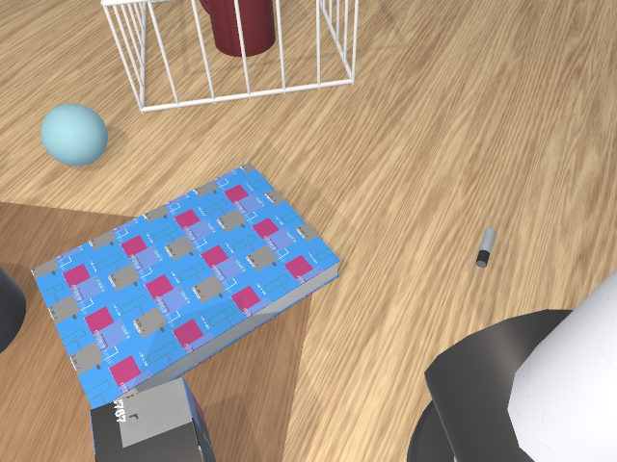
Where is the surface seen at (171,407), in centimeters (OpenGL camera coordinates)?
(-9.2, -11.8, -34.0)

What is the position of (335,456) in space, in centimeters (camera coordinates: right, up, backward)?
(2.1, -17.4, -39.1)

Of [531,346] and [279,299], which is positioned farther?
[279,299]

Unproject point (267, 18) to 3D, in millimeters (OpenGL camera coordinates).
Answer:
(-57, 295, -704)

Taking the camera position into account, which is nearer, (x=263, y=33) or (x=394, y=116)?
(x=394, y=116)

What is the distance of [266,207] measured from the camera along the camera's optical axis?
51.2 cm

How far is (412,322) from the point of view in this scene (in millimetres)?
460

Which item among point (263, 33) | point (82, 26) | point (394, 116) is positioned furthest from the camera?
point (82, 26)

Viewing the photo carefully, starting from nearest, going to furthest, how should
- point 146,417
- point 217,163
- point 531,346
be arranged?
point 531,346 → point 146,417 → point 217,163

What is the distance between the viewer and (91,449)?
0.397m

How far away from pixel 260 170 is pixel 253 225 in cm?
10.8

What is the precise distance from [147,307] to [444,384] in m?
0.265

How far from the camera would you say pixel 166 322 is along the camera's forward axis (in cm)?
43.4

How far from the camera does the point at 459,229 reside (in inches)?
20.64

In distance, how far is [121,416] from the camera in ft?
1.106

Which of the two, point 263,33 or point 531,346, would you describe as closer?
point 531,346

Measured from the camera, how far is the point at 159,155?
0.605 metres

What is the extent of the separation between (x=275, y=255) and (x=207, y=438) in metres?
0.168

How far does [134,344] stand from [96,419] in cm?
9.2

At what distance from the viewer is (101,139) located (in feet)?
1.873

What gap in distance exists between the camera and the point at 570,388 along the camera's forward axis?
221 millimetres

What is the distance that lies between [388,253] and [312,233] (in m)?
0.081

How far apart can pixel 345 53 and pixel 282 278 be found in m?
0.379
